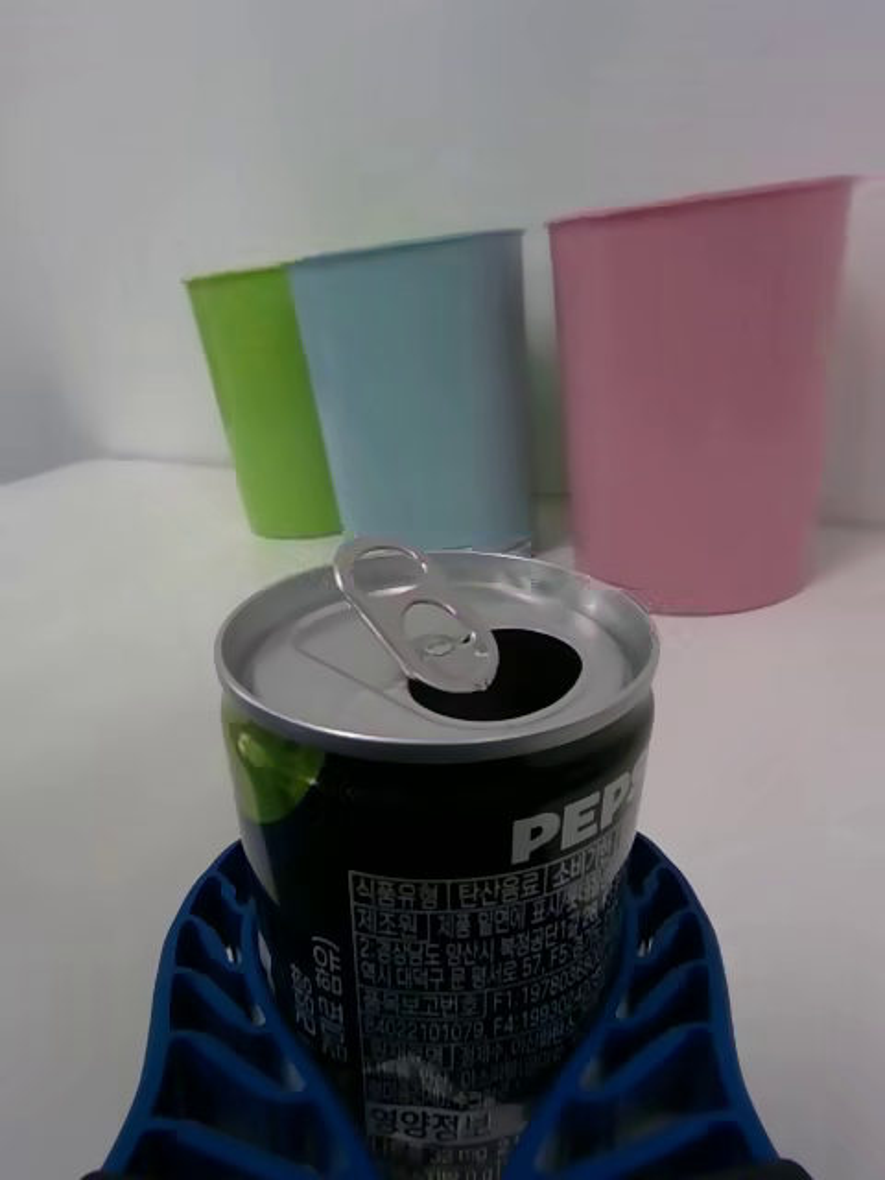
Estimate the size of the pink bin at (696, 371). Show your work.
Physical span ≈ 21.9 cm
Edges: (699, 197), (731, 610)
Apparent span = √((731 - 699)² + (610 - 197)²) = 414 px
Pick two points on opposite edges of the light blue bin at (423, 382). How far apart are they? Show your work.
Physical span ≈ 14.0 cm
Edges: (315, 399), (525, 390)
Apparent span = √((525 - 315)² + (399 - 390)²) = 210 px
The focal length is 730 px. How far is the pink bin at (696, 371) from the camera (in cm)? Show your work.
Distance from the camera = focal length × physical span / apparent span = 730 × 21.9 / 414 = 38.6 cm
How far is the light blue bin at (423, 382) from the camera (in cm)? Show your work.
Distance from the camera = focal length × physical span / apparent span = 730 × 14.0 / 210 = 48.7 cm
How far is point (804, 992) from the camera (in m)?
0.217
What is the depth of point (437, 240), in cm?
41.4
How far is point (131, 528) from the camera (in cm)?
77.9
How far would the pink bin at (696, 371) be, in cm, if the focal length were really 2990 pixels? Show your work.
Distance from the camera = focal length × physical span / apparent span = 2990 × 21.9 / 414 = 158.2 cm
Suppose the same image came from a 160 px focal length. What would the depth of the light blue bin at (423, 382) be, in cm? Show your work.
Distance from the camera = focal length × physical span / apparent span = 160 × 14.0 / 210 = 10.7 cm
